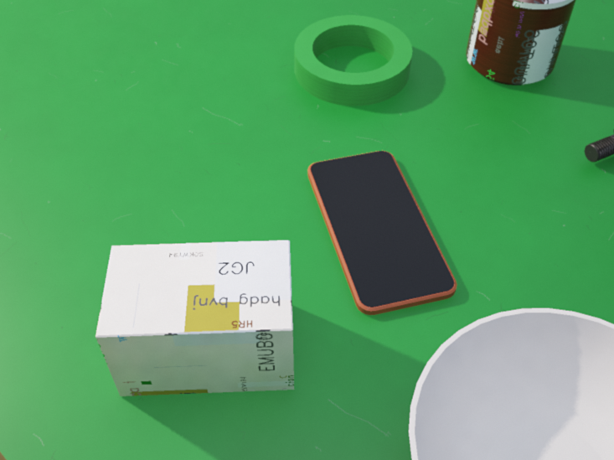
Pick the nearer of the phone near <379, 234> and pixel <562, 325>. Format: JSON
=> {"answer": "pixel <562, 325>"}
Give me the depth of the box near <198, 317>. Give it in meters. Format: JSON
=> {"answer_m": 0.403}
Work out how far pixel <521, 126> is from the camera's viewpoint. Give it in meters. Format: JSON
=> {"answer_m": 0.619}
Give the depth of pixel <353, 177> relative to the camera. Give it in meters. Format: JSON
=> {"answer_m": 0.566}
